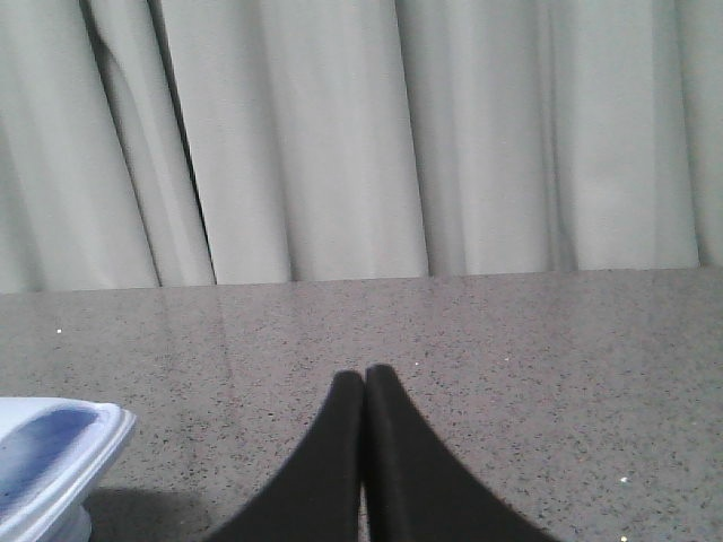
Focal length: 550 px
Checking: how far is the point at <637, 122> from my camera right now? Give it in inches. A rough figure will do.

22 in

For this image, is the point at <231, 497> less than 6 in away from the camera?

no

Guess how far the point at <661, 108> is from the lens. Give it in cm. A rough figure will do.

55 cm

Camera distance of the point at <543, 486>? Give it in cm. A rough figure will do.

31 cm

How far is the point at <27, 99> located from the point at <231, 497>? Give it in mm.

570 mm

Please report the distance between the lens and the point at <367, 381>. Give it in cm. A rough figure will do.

11 cm

